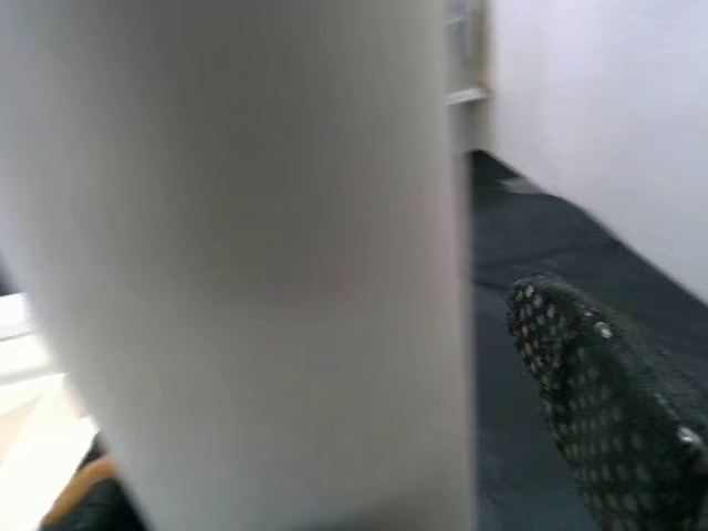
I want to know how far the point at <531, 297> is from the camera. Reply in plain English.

That's 86 millimetres.

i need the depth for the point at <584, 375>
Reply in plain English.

Roughly 68 millimetres.

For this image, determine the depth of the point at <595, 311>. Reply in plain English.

The depth is 73 millimetres.

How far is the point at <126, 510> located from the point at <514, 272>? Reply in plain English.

336 millimetres or so.

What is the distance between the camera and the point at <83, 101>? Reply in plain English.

46 millimetres, roughly.

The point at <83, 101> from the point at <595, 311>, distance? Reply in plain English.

About 76 millimetres, straight-line.

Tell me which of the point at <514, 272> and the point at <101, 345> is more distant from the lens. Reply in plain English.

The point at <514, 272> is further.

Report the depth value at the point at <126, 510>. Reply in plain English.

Estimated at 62 millimetres.

